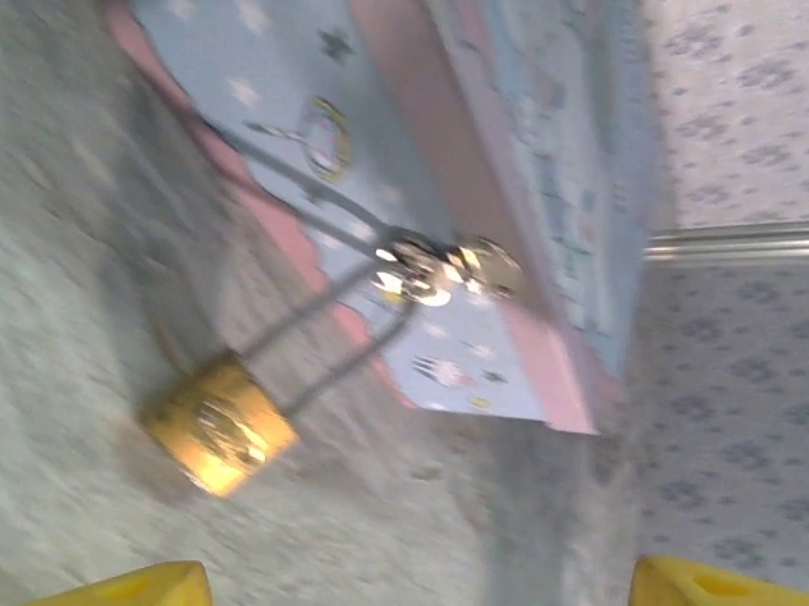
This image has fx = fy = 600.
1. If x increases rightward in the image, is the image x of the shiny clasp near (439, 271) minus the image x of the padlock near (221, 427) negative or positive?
positive
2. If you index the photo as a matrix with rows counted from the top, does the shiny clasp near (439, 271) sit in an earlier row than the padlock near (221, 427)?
yes
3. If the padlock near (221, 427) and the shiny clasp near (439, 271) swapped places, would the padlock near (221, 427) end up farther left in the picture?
no
